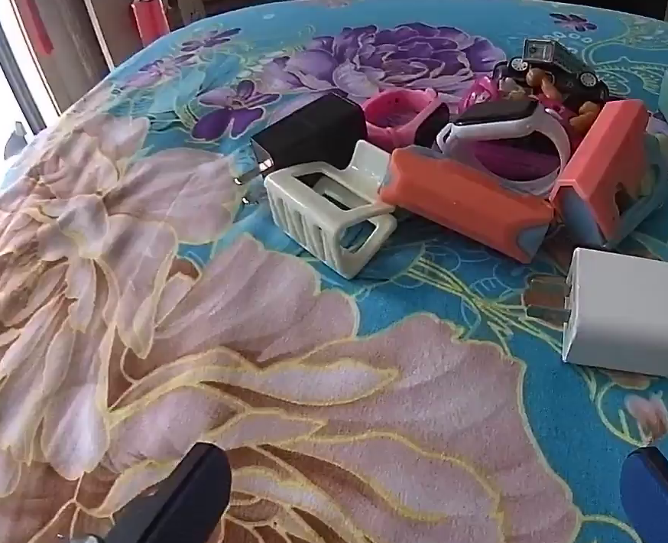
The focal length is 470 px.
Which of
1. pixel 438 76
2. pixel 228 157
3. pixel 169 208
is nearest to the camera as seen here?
pixel 169 208

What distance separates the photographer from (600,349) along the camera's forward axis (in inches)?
5.37

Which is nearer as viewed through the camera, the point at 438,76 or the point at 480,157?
the point at 480,157

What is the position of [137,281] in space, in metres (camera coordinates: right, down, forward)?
(-0.098, 0.004, 0.220)

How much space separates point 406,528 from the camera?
125 mm

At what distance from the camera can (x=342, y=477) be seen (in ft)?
0.460

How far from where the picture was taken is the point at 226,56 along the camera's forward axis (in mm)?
404

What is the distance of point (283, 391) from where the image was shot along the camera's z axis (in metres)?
0.166

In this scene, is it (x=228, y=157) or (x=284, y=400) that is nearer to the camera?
(x=284, y=400)

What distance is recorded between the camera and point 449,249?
7.60 inches

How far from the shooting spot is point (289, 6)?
485mm

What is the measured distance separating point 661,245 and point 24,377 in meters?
0.315

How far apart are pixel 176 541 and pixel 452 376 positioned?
0.106m

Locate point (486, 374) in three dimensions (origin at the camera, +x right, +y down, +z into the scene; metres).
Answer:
(0.052, 0.035, 0.153)

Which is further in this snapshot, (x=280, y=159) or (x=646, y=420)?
(x=280, y=159)

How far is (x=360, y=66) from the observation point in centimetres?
33.8

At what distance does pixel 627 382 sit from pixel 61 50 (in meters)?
1.636

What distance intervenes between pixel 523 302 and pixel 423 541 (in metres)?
0.097

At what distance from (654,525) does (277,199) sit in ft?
0.593

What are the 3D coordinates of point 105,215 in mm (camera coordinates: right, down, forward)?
(-139, -35, 259)

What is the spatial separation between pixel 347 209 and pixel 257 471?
11.1cm

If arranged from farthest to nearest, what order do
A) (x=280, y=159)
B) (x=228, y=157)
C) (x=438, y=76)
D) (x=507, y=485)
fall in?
(x=438, y=76) > (x=228, y=157) > (x=280, y=159) > (x=507, y=485)

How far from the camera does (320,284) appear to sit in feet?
0.642
